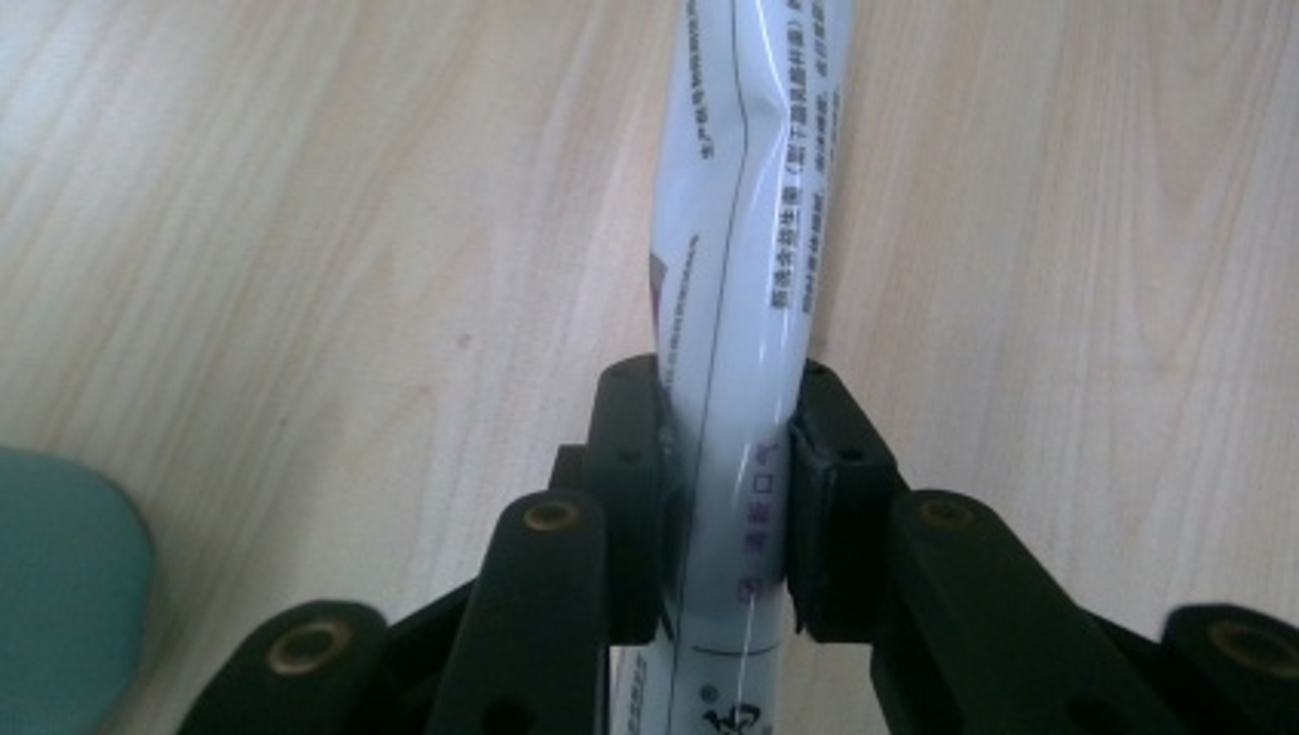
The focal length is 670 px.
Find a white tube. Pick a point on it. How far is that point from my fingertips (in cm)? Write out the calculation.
Where the fingertips would meet: at (706, 411), depth: about 11.4 cm
White tube: at (742, 194), depth: about 8.7 cm
Ahead = object depth - fingertip depth = 8.7 - 11.4 = -2.7 cm
Right of the fingertips: about 0.3 cm
Down from the fingertips: about -3.0 cm
Distance = sqrt(ahead^2 + right^2 + down^2) = sqrt((-2.7)^2 + 0.3^2 + (-3.0)^2) = 4.0 cm
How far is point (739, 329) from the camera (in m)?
0.087
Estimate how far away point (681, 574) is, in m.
0.088
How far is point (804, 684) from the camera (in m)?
0.153
